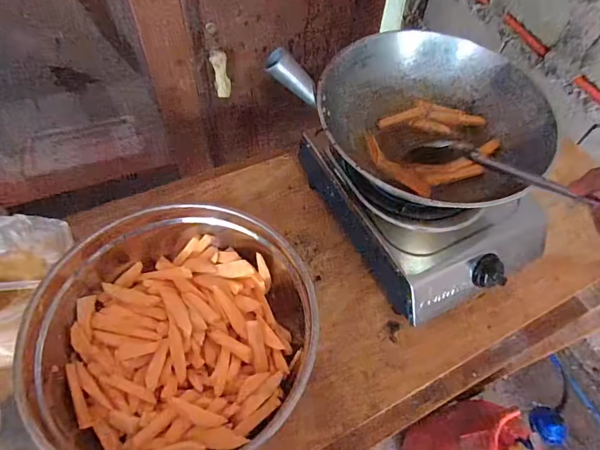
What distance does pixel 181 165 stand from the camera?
3.463 ft

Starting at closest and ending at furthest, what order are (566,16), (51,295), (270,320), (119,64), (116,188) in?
1. (51,295)
2. (270,320)
3. (119,64)
4. (116,188)
5. (566,16)

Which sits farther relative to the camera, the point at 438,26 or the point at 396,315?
the point at 438,26

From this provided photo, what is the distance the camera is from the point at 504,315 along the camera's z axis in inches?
26.57

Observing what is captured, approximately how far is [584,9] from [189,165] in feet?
3.947

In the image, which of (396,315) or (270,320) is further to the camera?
(396,315)

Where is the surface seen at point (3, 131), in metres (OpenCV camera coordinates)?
(-0.639, -0.202, 0.908)

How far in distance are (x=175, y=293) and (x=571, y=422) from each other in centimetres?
167.3

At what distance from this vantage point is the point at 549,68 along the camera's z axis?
131.7cm

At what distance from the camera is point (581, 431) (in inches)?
60.15

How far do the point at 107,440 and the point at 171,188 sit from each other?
1.365ft

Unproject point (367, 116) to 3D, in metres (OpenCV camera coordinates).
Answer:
(0.115, -0.183, 0.697)

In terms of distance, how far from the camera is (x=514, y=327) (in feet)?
2.212

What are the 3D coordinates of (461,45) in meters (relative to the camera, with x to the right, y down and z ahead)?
(0.269, -0.299, 0.681)

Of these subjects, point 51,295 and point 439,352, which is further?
point 439,352

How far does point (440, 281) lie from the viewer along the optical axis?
0.595 meters

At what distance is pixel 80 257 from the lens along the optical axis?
0.527 meters

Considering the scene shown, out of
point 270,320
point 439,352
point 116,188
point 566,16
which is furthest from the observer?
point 566,16

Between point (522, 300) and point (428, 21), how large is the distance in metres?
1.468

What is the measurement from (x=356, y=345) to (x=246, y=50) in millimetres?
624

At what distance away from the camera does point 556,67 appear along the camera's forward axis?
129.3cm

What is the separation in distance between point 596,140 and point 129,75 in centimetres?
131.8

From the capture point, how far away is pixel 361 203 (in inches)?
25.07
